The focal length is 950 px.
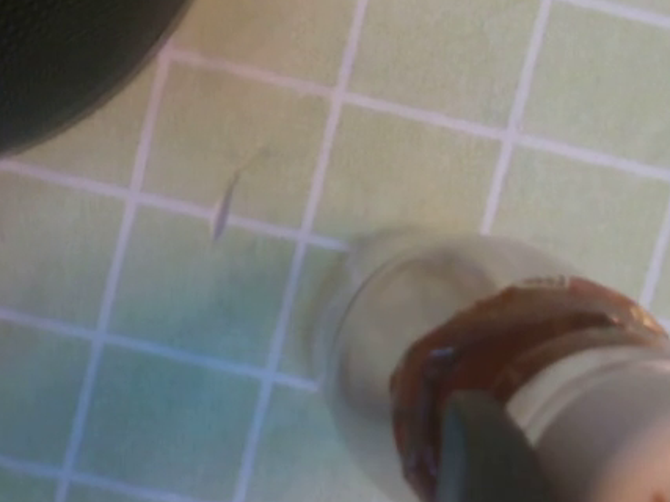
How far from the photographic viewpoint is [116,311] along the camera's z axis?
0.871ft

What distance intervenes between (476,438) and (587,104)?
0.19 metres

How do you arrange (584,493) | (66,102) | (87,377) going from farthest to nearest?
(87,377) → (66,102) → (584,493)

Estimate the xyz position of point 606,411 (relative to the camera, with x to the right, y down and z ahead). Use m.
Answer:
(0.030, 0.018, 0.105)

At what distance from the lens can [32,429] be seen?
26.4 cm

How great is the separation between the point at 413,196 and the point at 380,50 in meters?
0.04

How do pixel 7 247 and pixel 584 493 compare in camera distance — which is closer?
pixel 584 493

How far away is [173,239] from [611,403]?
0.18m

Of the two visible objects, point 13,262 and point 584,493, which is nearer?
point 584,493

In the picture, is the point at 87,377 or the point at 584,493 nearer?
the point at 584,493

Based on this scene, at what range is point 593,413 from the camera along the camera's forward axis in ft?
0.35

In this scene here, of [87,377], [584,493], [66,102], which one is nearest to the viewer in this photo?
[584,493]

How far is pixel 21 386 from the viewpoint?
264 mm

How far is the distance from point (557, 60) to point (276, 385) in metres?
0.12

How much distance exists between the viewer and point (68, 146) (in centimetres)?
26.3

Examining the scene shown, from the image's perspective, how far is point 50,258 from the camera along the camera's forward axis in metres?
0.26

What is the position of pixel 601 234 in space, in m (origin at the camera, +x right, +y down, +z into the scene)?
(0.075, -0.004, 0.276)

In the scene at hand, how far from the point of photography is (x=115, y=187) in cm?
26.5

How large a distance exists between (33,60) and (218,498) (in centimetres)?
13.2

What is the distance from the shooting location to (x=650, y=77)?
0.28 m

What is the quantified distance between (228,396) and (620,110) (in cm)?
13.7

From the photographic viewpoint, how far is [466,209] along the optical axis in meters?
0.27

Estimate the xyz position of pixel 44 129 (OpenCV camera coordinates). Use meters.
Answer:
(-0.075, -0.031, 0.244)
